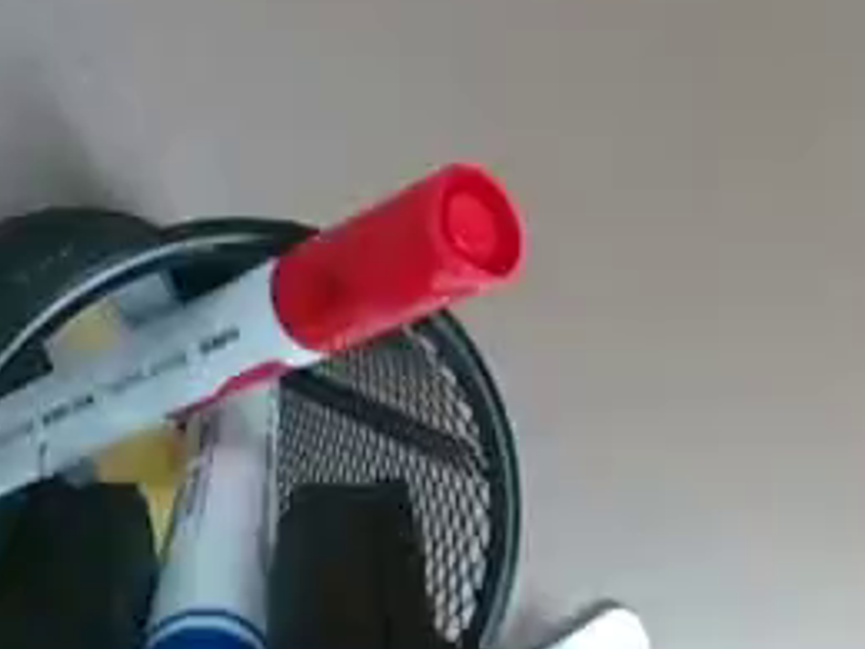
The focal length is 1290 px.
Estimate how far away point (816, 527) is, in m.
0.34
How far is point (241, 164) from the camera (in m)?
0.28
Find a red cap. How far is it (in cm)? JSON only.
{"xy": [430, 244], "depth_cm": 14.0}
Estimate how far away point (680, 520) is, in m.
0.33
